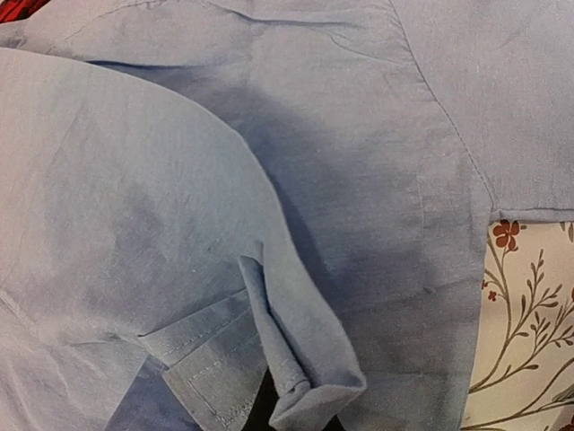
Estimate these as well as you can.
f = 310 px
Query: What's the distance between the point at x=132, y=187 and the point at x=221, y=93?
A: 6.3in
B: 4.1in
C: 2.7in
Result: C
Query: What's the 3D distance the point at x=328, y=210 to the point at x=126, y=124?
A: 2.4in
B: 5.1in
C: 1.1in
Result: B
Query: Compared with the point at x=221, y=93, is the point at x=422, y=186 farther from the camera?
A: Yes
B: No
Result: B
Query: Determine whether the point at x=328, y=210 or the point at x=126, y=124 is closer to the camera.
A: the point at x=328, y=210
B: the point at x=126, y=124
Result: A
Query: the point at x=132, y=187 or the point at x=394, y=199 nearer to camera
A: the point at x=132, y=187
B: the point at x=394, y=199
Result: B
